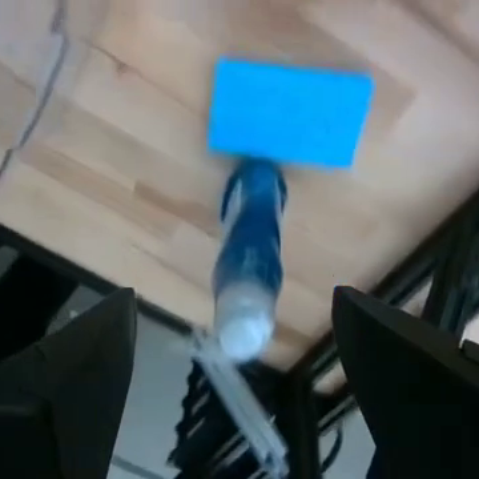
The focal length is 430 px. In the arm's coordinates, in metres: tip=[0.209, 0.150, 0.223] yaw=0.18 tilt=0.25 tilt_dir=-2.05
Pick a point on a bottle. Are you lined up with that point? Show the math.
Bottle: at (249, 268)
Where the gripper would land: (272, 94)
Gap right in the image ≈ -0.003 m
Gap up in the image ≈ -0.060 m
Image right, in the arm's axes = (cos(yaw), sin(yaw)) = (cos(0.18), sin(0.18)) = (0.984, 0.179)
Image up, in the arm's axes = (-sin(yaw), cos(yaw)) = (-0.179, 0.984)
Move = gap right * image right + gap up * image up = -0.003 * (0.984, 0.179) + (-0.060) * (-0.179, 0.984) = (0.008, -0.060) m
Target = tip + move = (0.209, 0.150) + (0.008, -0.060) = (0.217, 0.090) m
Length of the move = sqrt(0.008^2 + (-0.060)^2) = 0.061 m
Lined up (within 0.02 m)? 0.061 >= 0.02, so no
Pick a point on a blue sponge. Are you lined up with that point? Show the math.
Blue sponge: at (288, 113)
Where the gripper would land: (272, 94)
Gap right in the image ≈ 0.012 m
Gap up in the image ≈ -0.012 m
Image right, in the arm's axes = (cos(yaw), sin(yaw)) = (cos(0.18), sin(0.18)) = (0.984, 0.179)
Image up, in the arm's axes = (-sin(yaw), cos(yaw)) = (-0.179, 0.984)
Move = gap right * image right + gap up * image up = 0.012 * (0.984, 0.179) + (-0.012) * (-0.179, 0.984) = (0.014, -0.010) m
Target = tip + move = (0.209, 0.150) + (0.014, -0.010) = (0.223, 0.140) m
Length of the move = sqrt(0.014^2 + (-0.010)^2) = 0.017 m
Lined up (within 0.02 m)? 0.017 < 0.02, so yes
